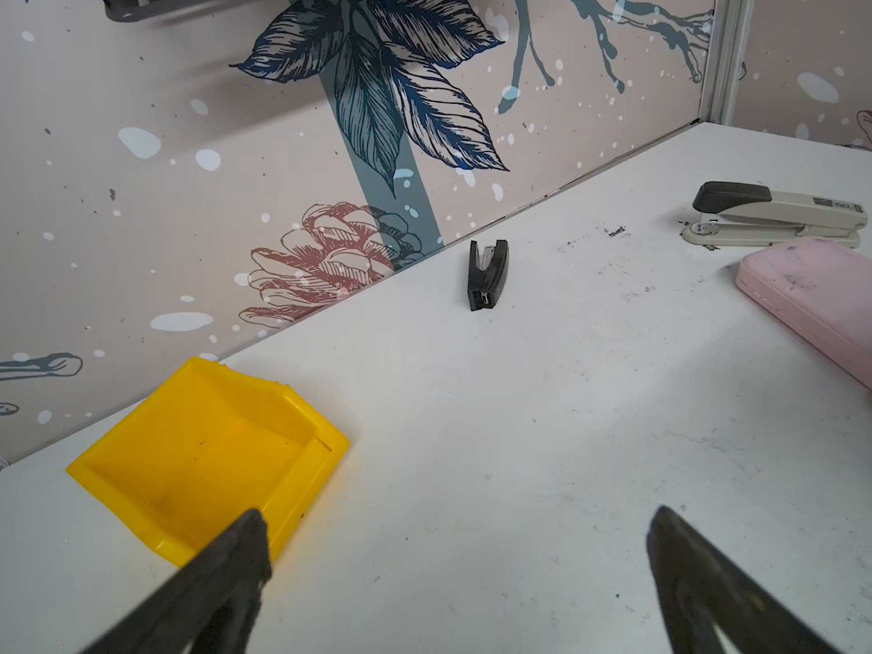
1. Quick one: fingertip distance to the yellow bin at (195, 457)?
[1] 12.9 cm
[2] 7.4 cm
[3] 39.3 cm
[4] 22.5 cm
[3] 39.3 cm
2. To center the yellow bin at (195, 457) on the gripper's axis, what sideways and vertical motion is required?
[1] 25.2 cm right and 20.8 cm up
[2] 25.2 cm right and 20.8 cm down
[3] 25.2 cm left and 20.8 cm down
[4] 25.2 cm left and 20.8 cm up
[3] 25.2 cm left and 20.8 cm down
